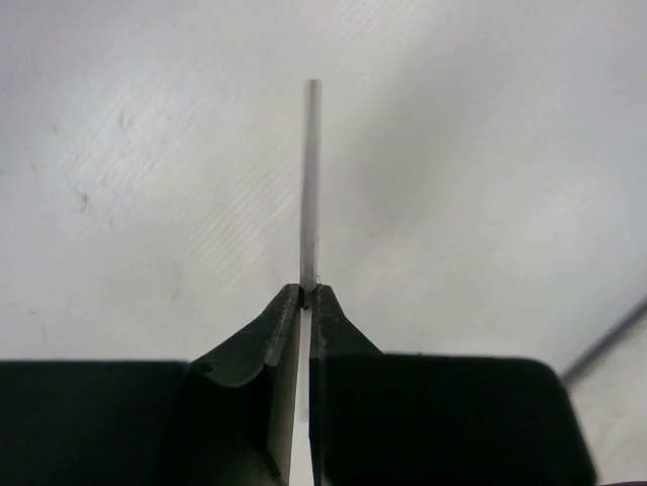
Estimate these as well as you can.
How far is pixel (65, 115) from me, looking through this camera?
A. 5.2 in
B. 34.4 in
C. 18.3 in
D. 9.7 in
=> D
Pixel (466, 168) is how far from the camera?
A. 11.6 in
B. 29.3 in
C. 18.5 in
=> A
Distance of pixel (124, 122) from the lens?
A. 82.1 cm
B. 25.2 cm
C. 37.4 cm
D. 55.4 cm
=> B
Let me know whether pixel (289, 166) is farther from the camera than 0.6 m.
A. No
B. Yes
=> A
